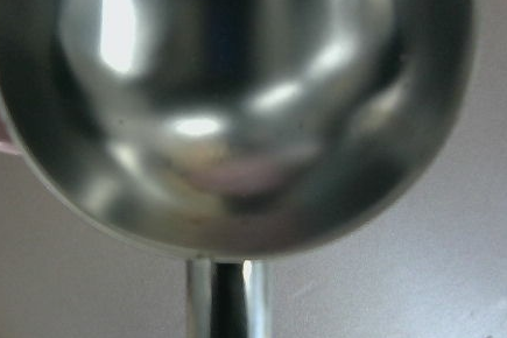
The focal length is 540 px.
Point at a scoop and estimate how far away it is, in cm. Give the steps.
Position in the image: (229, 28)
Endpoints: (9, 127), (449, 127)
Span in pixels = 449 − 9 = 440 px
Real span ≈ 9.2 cm
Distance from the camera = focal length × real span / span in pixels = 540 × 9.2 / 440 = 11.3 cm
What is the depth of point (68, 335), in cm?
30.1
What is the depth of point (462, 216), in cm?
30.8
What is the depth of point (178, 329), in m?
0.313
